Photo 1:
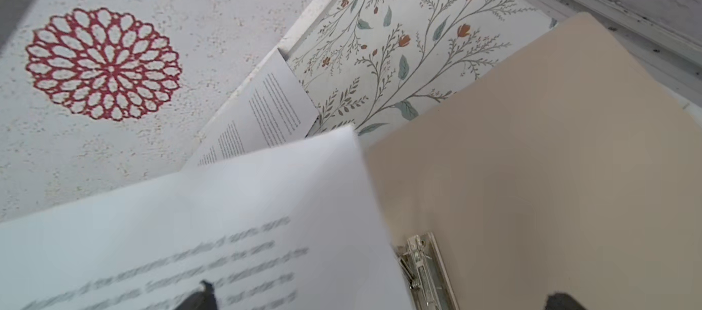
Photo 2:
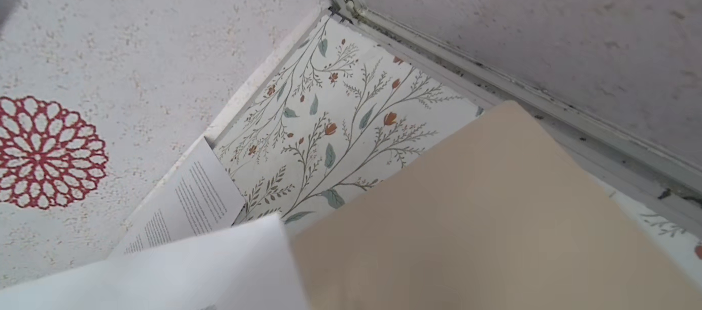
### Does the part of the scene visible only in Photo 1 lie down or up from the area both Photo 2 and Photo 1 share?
Down.

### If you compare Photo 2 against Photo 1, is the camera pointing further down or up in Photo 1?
Down.

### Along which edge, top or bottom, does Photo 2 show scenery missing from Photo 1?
Top.

